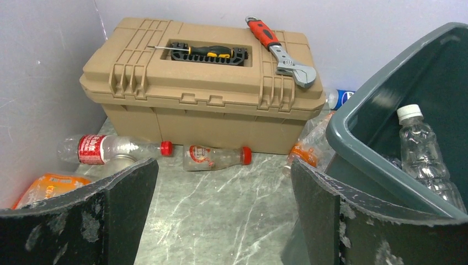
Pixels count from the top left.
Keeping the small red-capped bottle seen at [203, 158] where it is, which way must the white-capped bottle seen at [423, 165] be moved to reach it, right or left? left
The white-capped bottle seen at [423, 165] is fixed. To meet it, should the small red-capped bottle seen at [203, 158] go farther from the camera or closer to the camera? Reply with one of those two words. closer
